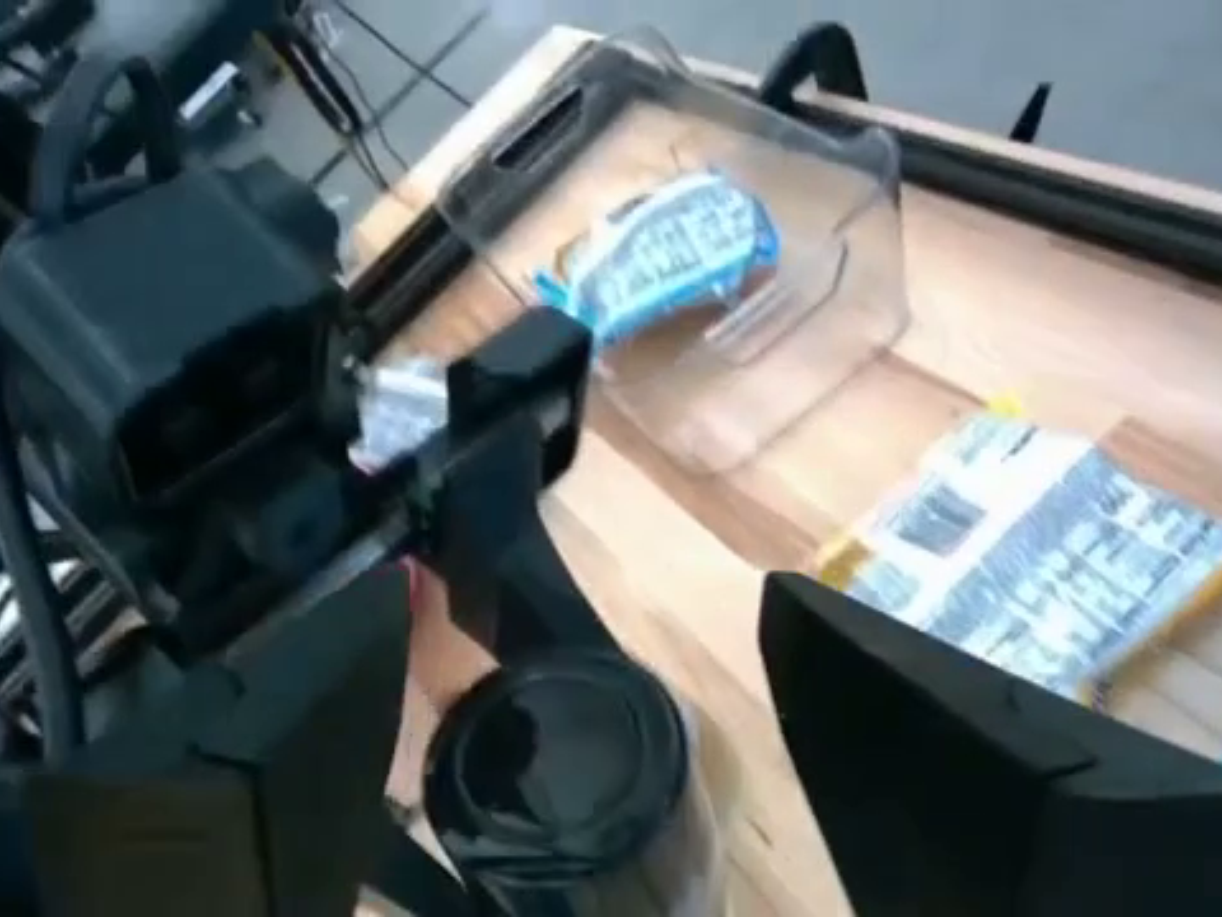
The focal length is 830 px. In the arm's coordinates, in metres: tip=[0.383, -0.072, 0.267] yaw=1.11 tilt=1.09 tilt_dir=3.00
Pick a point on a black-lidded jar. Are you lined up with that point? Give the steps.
Black-lidded jar: pixel (566, 798)
Going straight down, the gripper lands at: (931, 911)
Error right in the image ~ -0.019 m
Error up in the image ~ -0.016 m (measured in the arm's xy plane; from this camera angle, the point appears above the landing spot)
Image right, in the arm's axes = (cos(yaw), sin(yaw)) = (cos(1.11), sin(1.11)) = (0.445, 0.896)
Image up, in the arm's axes = (-sin(yaw), cos(yaw)) = (-0.896, 0.445)
Move = error right * image right + error up * image up = -0.019 * (0.445, 0.896) + (-0.016) * (-0.896, 0.445) = (0.006, -0.024) m
Target = tip + move = (0.383, -0.072) + (0.006, -0.024) = (0.389, -0.096) m
Length of the move = sqrt(0.006**2 + (-0.024)**2) = 0.025 m
Lined up (within 0.02 m)? 0.025 >= 0.02, so no
